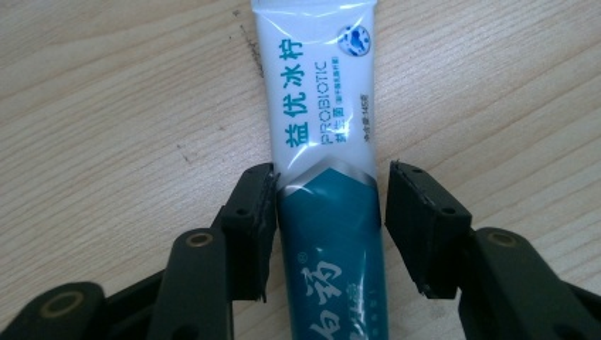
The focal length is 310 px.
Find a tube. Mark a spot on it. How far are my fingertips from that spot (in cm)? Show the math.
Where the fingertips would meet: pixel (326, 190), depth: about 11.4 cm
Tube: pixel (316, 31), depth: about 8.8 cm
Ahead = object depth - fingertip depth = 8.8 - 11.4 = -2.6 cm
Right of the fingertips: about -0.5 cm
Down from the fingertips: about -4.7 cm
Distance = sqrt(ahead^2 + right^2 + down^2) = sqrt((-2.6)^2 + (-0.5)^2 + (-4.7)^2) = 5.4 cm
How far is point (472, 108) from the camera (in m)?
0.12
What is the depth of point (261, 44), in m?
0.09
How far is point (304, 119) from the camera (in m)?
0.09
